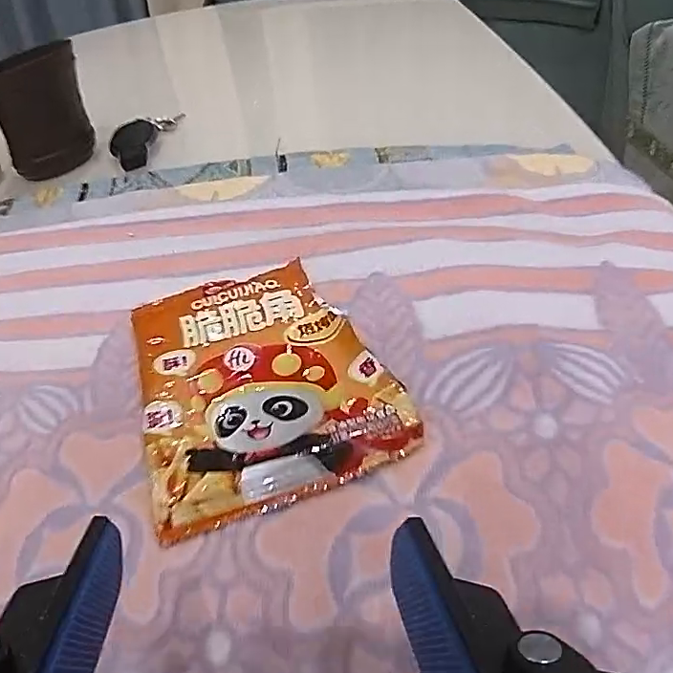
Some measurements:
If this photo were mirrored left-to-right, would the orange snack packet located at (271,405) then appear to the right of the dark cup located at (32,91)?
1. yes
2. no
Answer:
2.
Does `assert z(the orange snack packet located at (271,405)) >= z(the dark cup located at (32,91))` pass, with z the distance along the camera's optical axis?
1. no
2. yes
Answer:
1.
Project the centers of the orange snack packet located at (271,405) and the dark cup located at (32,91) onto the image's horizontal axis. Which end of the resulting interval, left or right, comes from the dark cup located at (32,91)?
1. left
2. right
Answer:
1.
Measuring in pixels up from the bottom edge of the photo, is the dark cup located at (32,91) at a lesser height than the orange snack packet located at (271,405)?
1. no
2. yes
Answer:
1.
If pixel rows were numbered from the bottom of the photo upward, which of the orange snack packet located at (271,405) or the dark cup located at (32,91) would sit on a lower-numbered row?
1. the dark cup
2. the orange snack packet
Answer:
2.
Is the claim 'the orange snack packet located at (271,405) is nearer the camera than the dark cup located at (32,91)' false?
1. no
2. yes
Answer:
1.
